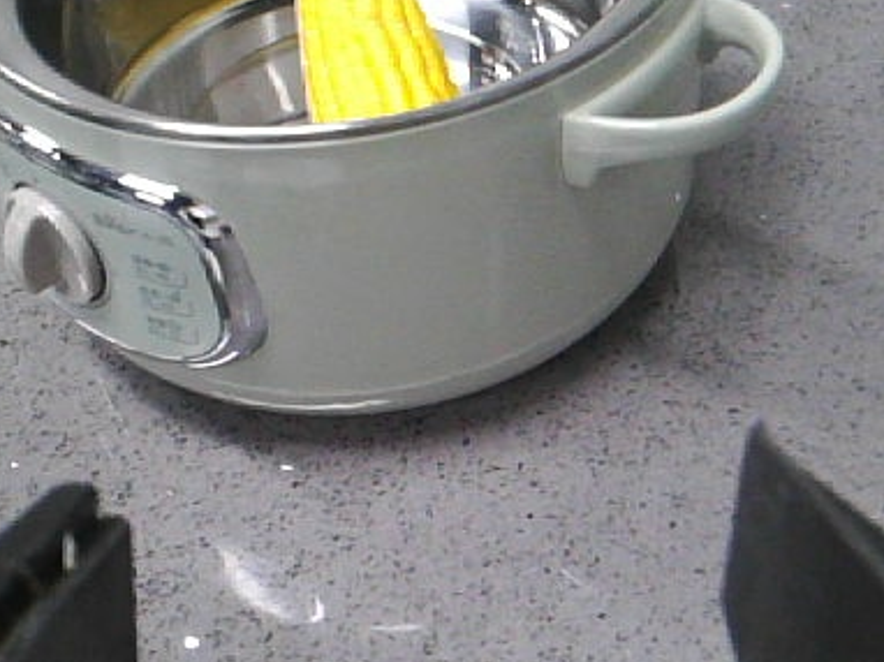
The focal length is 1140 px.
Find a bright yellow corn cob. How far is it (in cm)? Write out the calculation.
Location: (373, 56)
Edges: (298, 28), (419, 8)
Size in pixels = √((419 - 298)² + (28 - 8)²) = 123 px
True size ≈ 4.3 cm
Distance from the camera = focal length · true size / size in pixels = 1140 · 4.3 / 123 = 39.9 cm
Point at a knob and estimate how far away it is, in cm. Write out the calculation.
Location: (49, 253)
Edges: (4, 208), (96, 300)
Size in pixels = √((96 - 4)² + (300 - 208)²) = 130 px
True size ≈ 3.7 cm
Distance from the camera = focal length · true size / size in pixels = 1140 · 3.7 / 130 = 32.4 cm
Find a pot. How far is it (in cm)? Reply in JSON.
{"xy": [276, 260], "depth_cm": 31.0}
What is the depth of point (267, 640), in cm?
33.4
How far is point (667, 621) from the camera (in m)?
0.329
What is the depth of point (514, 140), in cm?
29.9
